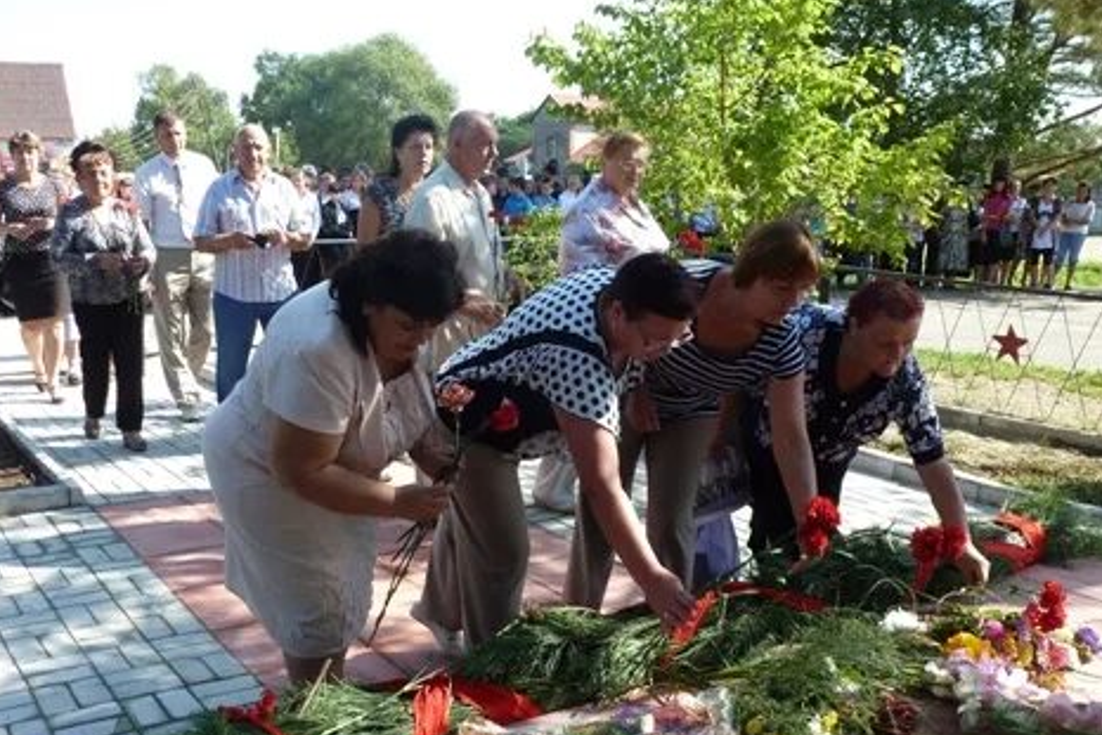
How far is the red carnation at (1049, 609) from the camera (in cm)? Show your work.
Edge pixels: (1046, 580), (1046, 632)
Physical span ≈ 13.9 cm
Span in the image = 632 - 580 = 52 px
Focal length ≈ 1110 px
Distance from the camera = focal length * physical span / span in the image = 1110 * 13.9 / 52 = 296.7 cm
